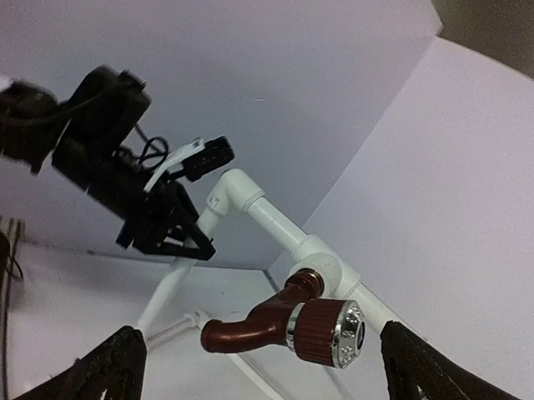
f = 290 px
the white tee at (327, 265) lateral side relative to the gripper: right
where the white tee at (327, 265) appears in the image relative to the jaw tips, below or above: above
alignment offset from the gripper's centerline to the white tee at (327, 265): 54 mm right / 67 mm down
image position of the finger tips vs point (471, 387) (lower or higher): higher
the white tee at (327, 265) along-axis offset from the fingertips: 125 mm
